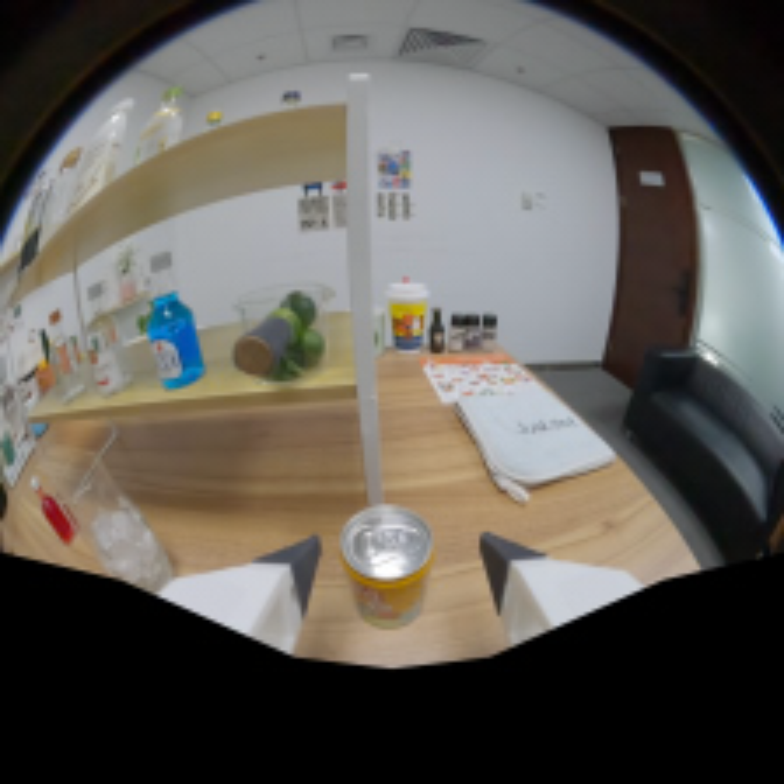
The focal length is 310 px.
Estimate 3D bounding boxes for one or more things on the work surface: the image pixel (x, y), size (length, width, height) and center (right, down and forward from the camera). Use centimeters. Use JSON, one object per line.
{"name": "yellow metal can", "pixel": [386, 551], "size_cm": [5.2, 4.9, 9.6], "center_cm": [-0.2, 12.6, 17.5]}

